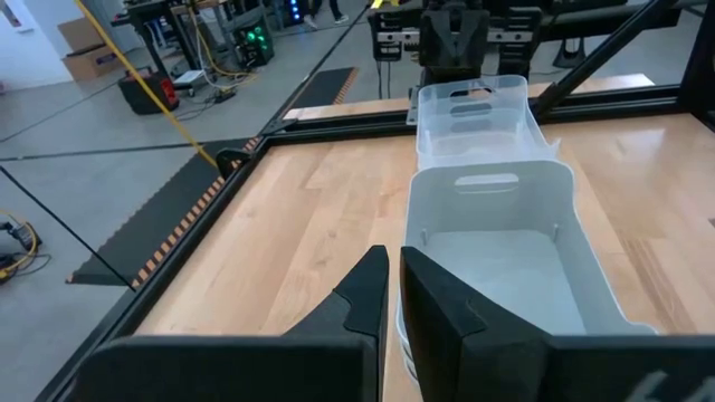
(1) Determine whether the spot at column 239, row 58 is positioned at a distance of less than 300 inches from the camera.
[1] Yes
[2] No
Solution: 1
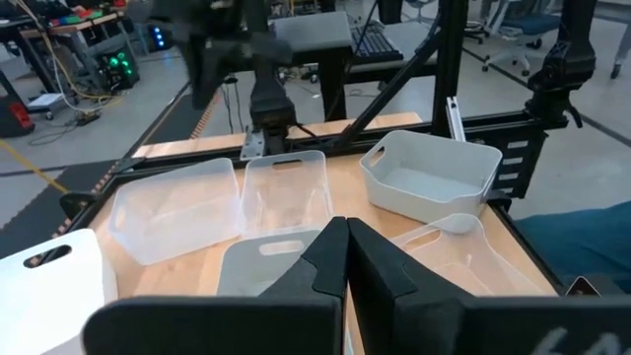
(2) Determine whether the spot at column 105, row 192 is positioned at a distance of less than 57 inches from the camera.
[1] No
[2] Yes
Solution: 2
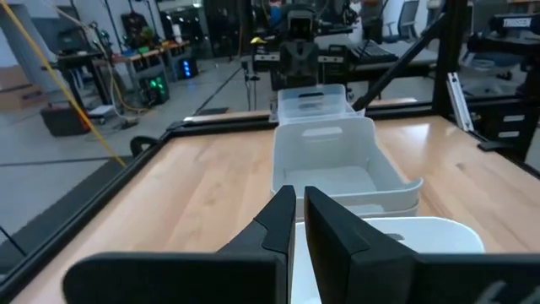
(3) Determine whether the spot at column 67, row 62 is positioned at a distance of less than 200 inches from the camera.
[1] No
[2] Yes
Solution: 2
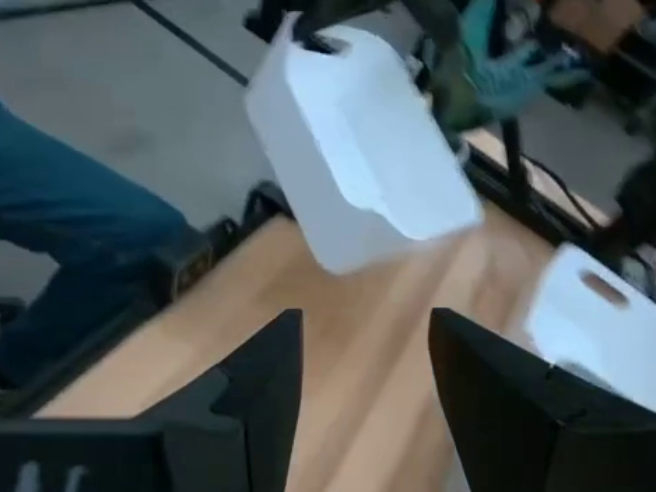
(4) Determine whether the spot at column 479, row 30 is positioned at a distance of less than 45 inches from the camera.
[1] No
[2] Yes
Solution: 2
